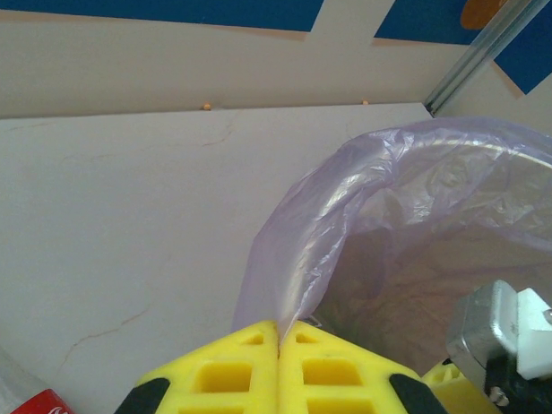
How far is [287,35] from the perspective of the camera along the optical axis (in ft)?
1.687

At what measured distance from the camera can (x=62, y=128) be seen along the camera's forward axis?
446 mm

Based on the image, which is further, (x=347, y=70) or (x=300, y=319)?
(x=347, y=70)

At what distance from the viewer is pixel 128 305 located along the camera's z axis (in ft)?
1.182

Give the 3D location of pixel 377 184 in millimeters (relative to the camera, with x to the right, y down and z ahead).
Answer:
(34, -8, 117)

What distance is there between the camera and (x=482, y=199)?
156mm

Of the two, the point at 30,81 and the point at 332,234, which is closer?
the point at 332,234

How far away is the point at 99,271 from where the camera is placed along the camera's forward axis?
14.53 inches

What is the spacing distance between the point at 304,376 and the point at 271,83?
564mm

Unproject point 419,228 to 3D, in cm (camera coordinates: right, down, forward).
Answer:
(6.9, 1.1, 16.8)

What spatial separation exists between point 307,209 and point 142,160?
0.401 m

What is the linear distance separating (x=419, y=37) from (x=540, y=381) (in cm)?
64.3

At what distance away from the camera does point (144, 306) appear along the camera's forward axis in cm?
36.5

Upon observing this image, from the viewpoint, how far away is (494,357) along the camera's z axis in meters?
0.123

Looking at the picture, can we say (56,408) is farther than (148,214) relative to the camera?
No

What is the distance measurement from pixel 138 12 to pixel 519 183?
43.0 cm

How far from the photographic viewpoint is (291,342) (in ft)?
0.254
